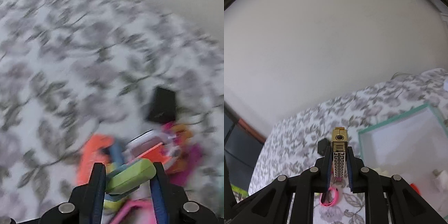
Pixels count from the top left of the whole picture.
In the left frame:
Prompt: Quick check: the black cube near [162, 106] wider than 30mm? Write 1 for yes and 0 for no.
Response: 1

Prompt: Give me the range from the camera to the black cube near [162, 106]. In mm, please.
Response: 288mm

